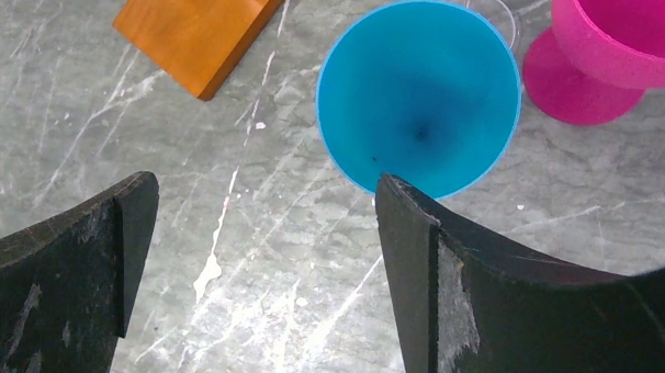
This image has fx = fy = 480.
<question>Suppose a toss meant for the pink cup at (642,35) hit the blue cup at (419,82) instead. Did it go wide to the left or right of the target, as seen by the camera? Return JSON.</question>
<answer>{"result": "left"}</answer>
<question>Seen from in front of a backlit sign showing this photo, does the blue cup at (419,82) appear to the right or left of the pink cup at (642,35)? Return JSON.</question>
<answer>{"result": "left"}</answer>
